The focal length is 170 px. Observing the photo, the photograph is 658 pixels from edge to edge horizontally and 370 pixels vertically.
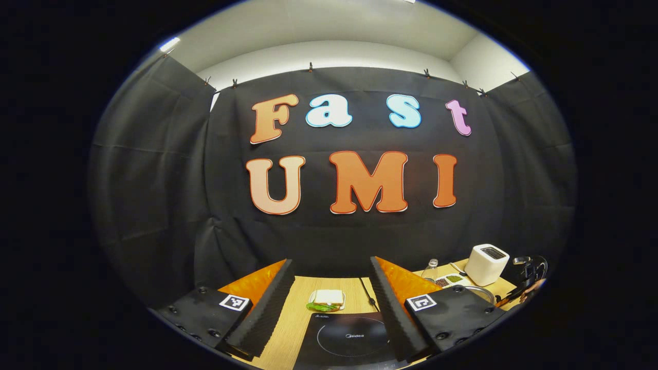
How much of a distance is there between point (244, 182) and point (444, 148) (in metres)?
0.969

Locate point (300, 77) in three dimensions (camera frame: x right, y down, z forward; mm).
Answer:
(-174, -752, 768)

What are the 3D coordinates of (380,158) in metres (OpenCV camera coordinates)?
(0.211, -0.128, 0.632)

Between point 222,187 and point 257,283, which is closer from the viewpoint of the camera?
point 257,283

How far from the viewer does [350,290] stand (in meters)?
0.543

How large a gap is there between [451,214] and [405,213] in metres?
0.285

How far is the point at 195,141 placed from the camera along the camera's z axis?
24.55 inches

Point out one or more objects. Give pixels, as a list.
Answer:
- induction cooktop [349,339]

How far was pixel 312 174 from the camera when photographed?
0.660 metres

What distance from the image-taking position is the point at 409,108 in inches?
25.40

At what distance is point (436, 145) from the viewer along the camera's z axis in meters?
0.612

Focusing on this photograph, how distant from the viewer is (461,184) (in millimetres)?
617

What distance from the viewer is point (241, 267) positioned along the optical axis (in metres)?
0.707

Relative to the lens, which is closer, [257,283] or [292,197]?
[257,283]

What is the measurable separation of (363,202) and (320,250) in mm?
313

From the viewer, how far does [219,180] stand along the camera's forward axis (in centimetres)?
70.2

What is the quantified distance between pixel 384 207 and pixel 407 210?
0.372 feet
